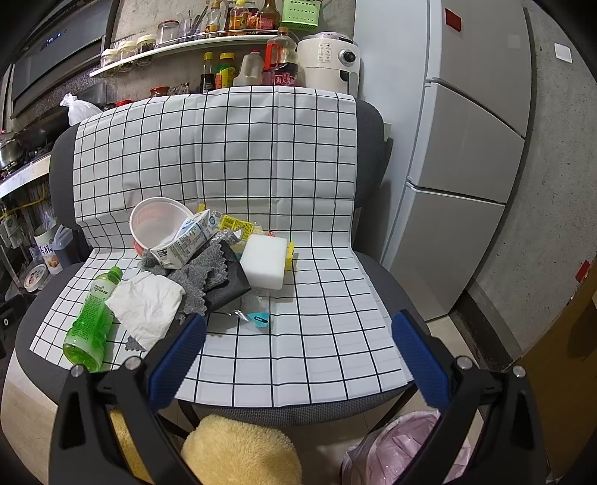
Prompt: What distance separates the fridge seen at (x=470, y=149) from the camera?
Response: I'd estimate 419 mm.

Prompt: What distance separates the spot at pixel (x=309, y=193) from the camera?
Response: I'd estimate 468 mm.

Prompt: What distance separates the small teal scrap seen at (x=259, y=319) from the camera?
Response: I'd estimate 301 mm.

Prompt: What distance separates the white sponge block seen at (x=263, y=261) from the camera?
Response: I'd estimate 346 mm.

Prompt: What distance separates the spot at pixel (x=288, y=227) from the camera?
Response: I'd estimate 501 mm.

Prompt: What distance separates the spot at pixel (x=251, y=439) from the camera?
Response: I'd estimate 214 mm.

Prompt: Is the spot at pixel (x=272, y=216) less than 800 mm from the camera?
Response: yes

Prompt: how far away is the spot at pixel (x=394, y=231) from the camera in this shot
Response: I'd estimate 585 mm.

